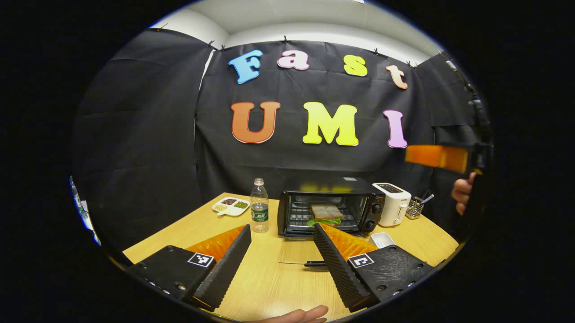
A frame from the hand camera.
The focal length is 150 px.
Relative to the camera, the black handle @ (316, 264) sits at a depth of 10 inches.
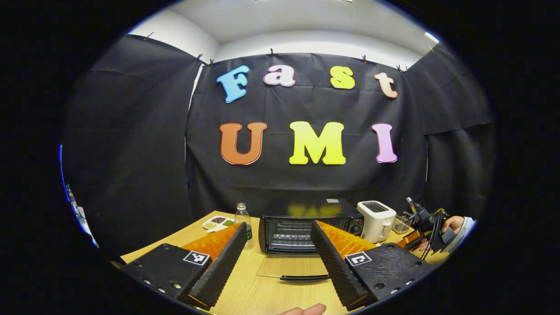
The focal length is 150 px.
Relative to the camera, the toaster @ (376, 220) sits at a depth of 14 inches.
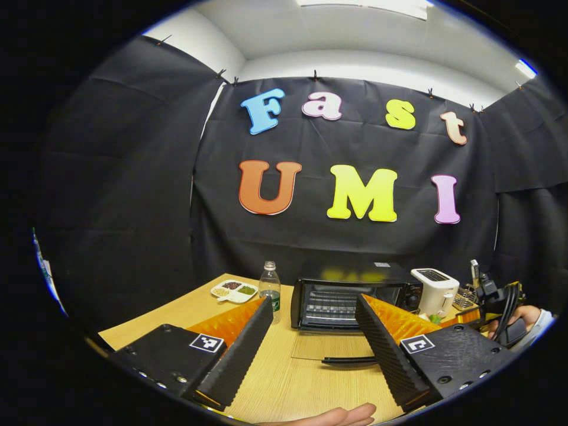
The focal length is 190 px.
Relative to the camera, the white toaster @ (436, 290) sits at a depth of 13 inches.
